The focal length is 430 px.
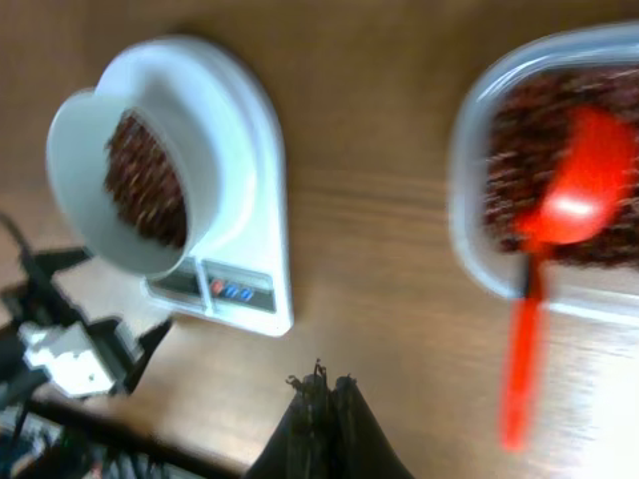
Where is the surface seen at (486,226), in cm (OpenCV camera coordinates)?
(8.4, -0.6, 21.5)

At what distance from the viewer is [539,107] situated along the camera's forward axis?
0.618 feet

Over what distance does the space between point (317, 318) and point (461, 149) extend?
20.7cm

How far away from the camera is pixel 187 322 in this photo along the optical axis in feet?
1.40

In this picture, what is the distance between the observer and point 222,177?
0.29 metres

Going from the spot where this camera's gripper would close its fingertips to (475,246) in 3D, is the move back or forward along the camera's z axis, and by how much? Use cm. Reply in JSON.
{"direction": "forward", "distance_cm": 10.9}

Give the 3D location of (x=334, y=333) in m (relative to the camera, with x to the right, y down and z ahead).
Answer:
(0.013, 0.076, 0.353)

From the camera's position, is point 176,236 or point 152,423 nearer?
point 176,236

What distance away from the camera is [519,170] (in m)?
0.20

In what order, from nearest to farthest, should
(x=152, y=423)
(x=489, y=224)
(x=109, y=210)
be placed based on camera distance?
(x=489, y=224)
(x=109, y=210)
(x=152, y=423)

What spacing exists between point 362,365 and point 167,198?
19.9 centimetres

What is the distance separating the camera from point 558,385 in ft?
0.94

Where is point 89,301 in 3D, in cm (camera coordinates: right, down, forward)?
(-25.4, 6.9, 48.5)

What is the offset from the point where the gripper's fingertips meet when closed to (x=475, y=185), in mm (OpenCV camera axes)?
(69, -60, 102)

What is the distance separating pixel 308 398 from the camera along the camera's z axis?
80 millimetres

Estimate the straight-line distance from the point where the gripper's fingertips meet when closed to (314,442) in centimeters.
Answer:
2.9

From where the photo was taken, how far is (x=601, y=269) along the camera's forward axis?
7.93 inches

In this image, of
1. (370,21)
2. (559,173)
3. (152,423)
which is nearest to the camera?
(559,173)

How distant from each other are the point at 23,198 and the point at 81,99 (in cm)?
26.9

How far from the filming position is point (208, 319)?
1.352 ft

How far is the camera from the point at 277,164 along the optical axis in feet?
0.98

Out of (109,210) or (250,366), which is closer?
(109,210)

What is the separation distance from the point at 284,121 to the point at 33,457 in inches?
23.61

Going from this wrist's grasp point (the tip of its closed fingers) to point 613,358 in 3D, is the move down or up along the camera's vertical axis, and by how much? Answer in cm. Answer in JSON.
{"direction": "down", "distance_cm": 4.0}

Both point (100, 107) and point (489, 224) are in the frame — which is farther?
point (100, 107)

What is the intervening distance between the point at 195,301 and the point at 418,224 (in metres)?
0.21

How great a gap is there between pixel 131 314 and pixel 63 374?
14.9cm
